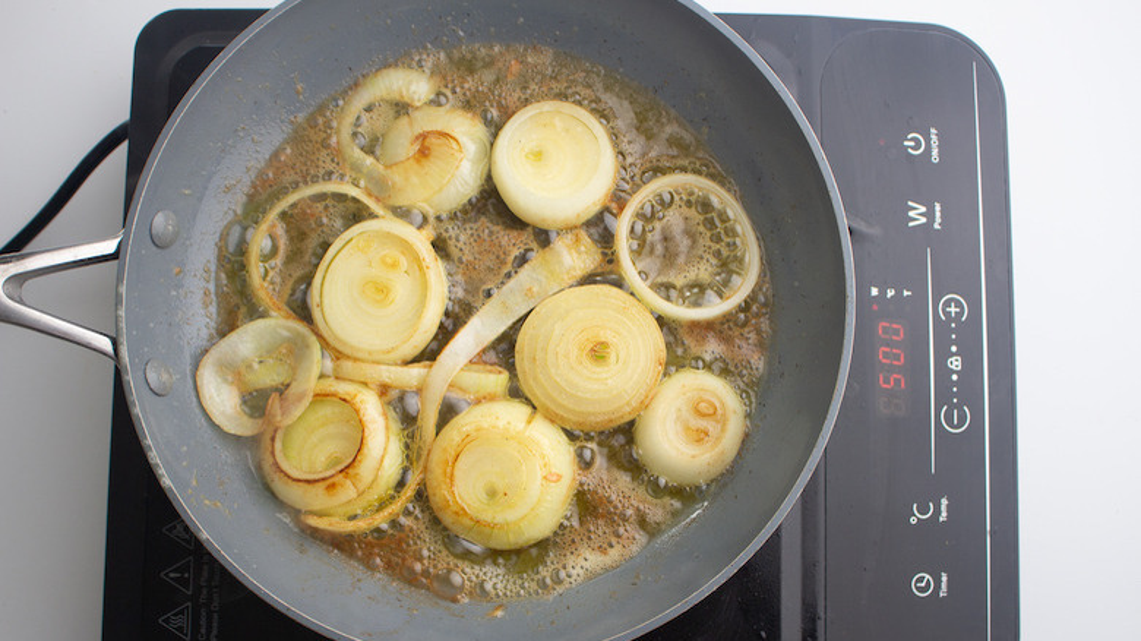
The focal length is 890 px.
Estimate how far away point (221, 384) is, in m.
0.346
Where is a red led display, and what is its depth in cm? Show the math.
Position in the image: (891, 366)
Edge pixels: (891, 319), (893, 414)
Size in pixels = √((893 - 891)² + (414 - 319)²) = 95 px
Physical size ≈ 3.9 cm
Depth = focal length · physical size / size in pixels = 890 · 3.9 / 95 = 36.5 cm
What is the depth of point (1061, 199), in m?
0.418
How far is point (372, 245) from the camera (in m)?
0.341
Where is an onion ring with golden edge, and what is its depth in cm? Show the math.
Position in the image: (481, 332)
Edge pixels: (359, 520), (575, 230)
Size in pixels = √((575 - 359)² + (520 - 230)²) = 362 px
Physical size ≈ 13.9 cm
Depth = focal length · physical size / size in pixels = 890 · 13.9 / 362 = 34.2 cm
